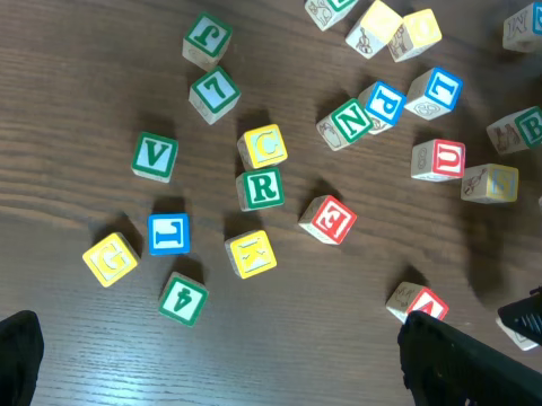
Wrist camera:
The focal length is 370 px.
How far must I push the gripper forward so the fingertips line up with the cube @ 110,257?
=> That'd be 6.1 inches.
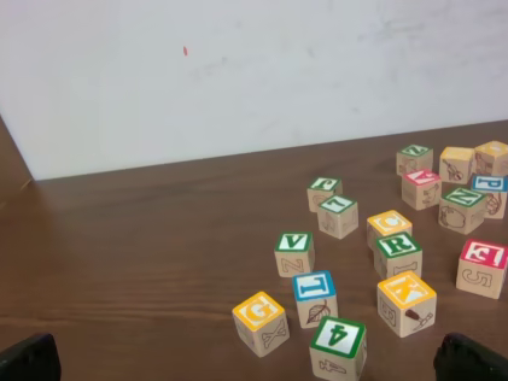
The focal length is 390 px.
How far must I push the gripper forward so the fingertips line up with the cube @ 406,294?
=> That'd be 6.1 inches.
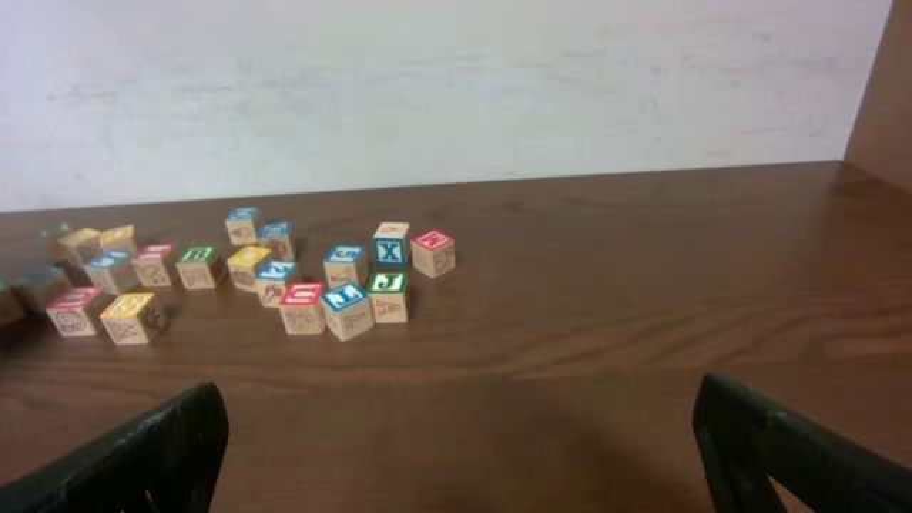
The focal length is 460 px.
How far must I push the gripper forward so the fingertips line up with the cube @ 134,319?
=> That'd be 9.1 inches.
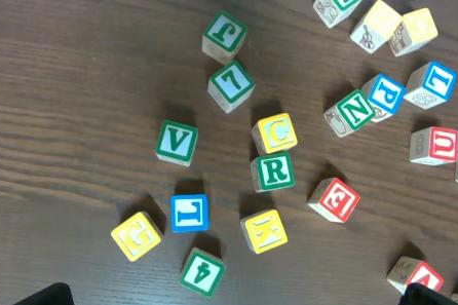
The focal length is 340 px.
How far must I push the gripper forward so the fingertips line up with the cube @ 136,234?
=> That'd be 6.1 inches.
